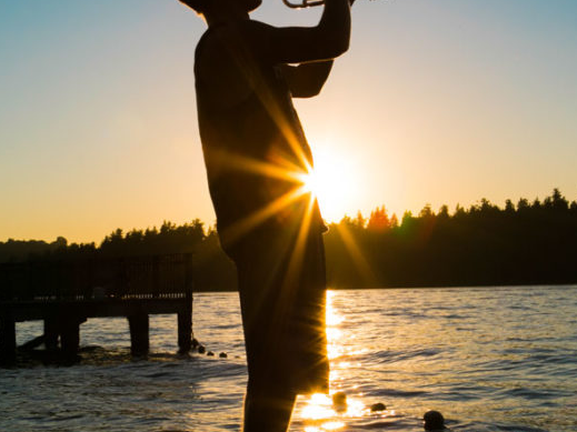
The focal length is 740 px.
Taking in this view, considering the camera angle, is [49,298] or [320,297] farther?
[49,298]

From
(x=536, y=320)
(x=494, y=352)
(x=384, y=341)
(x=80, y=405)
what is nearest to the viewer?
(x=80, y=405)

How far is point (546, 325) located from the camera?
38.7m

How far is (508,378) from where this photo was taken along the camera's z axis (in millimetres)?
19866

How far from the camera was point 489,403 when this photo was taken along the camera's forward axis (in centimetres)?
1573

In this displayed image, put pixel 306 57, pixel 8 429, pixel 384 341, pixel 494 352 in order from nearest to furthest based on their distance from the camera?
pixel 306 57 → pixel 8 429 → pixel 494 352 → pixel 384 341

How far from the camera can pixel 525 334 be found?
33.9 m

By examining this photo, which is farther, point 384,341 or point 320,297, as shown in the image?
point 384,341

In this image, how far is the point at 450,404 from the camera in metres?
15.6

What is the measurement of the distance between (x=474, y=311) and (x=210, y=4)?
2192 inches

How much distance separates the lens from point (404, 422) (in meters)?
13.6

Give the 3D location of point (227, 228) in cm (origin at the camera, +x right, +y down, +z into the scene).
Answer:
(-26, 5, 316)

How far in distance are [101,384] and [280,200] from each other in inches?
774

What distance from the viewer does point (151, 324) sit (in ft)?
219

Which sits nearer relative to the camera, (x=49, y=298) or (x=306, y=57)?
(x=306, y=57)

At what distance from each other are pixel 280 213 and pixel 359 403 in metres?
13.6

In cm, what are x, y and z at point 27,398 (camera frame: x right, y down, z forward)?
(-637, 445, 1840)

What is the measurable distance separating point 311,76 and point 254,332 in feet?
3.96

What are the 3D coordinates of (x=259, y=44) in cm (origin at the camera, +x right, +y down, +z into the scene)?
(-11, -68, 296)

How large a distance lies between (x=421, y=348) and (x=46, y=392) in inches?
602

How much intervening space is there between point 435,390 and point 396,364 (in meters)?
6.24

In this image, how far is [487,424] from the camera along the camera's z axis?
43.5 feet

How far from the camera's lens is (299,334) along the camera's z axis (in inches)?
119
